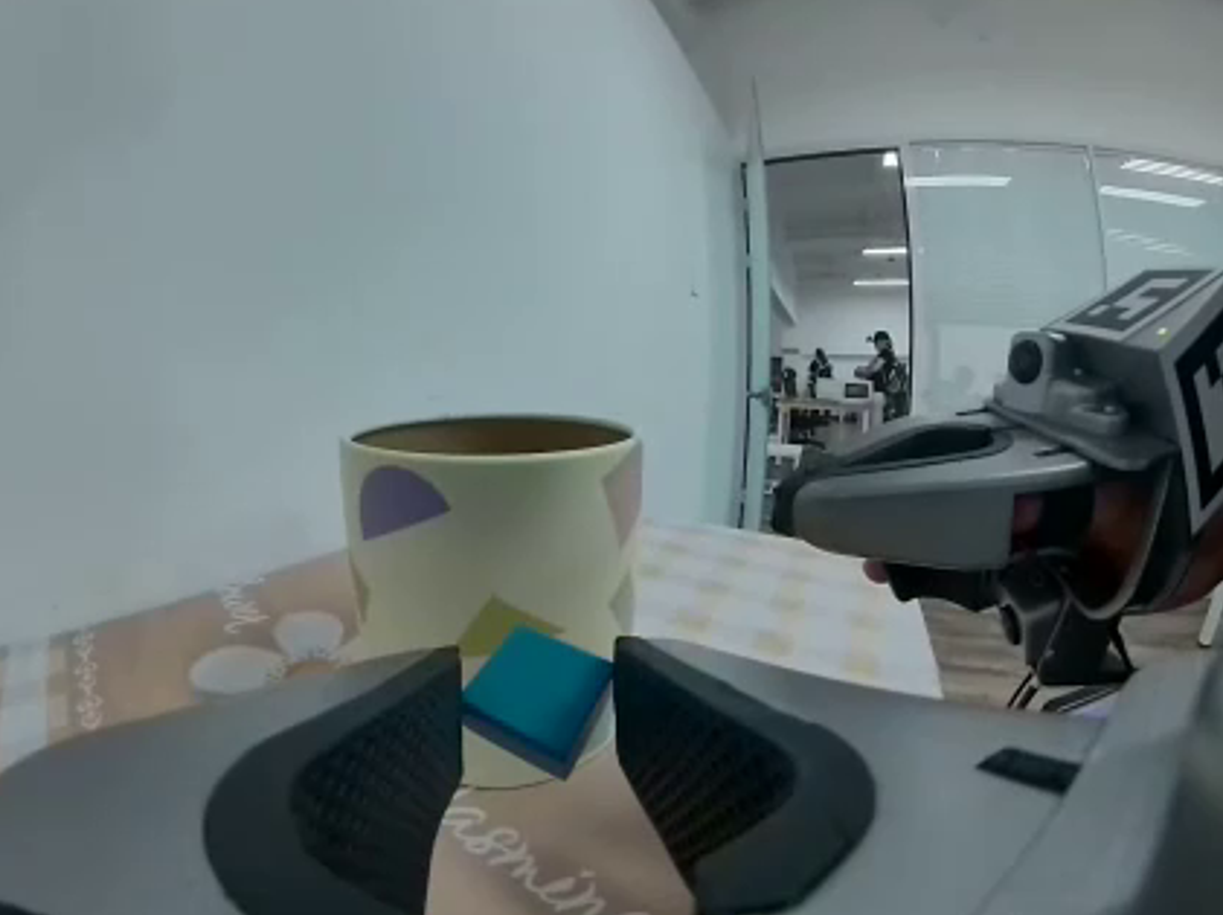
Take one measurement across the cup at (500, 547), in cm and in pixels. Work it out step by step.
Physical span ~ 14.2 cm
Endpoints: (350, 547), (634, 547)
Span in the image = 634 - 350 = 284 px
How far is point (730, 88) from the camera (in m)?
2.254
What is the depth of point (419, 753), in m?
0.077
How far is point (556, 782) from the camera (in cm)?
20.0
